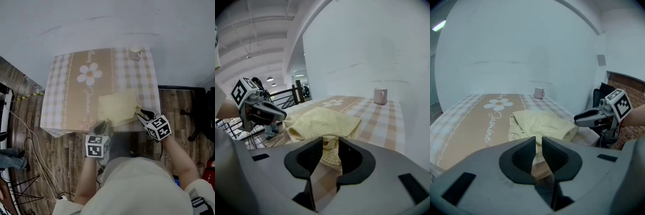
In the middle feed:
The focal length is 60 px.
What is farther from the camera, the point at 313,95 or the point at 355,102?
the point at 313,95

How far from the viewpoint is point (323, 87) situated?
0.908m

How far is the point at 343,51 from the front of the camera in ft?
1.504

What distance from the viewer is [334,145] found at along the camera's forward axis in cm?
14.3

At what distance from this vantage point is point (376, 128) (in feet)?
0.500

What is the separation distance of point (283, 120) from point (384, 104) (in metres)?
0.506

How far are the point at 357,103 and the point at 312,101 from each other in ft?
1.527

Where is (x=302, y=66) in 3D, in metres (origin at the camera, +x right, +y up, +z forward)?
(-1.566, 3.000, 4.196)

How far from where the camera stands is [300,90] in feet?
7.533

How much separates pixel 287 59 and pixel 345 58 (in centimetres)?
296.8

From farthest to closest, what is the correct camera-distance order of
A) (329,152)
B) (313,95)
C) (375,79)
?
1. (313,95)
2. (375,79)
3. (329,152)

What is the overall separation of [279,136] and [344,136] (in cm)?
24.8

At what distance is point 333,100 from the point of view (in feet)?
1.877

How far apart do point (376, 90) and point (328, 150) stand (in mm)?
393

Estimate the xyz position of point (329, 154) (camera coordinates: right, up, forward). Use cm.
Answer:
(1.4, -10.6, 12.2)

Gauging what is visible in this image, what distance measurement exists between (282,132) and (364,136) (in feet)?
1.002

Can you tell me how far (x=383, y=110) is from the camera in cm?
22.9

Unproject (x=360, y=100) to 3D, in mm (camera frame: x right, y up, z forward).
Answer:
(277, 51, 415)

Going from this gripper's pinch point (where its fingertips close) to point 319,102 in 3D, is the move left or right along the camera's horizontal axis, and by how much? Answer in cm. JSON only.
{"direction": "left", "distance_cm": 3.3}

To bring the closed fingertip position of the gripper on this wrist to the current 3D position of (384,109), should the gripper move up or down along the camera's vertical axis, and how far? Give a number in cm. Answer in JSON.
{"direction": "up", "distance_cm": 4.0}

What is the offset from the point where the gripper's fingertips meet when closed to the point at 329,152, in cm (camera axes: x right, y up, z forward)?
(1.0, -5.0, 1.9)

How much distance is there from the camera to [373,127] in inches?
6.44

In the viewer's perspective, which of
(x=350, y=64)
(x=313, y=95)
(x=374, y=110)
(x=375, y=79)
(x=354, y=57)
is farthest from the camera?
(x=313, y=95)

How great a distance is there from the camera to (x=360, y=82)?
459 mm

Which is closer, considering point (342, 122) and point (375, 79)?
point (342, 122)

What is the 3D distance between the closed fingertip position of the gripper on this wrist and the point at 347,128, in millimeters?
97
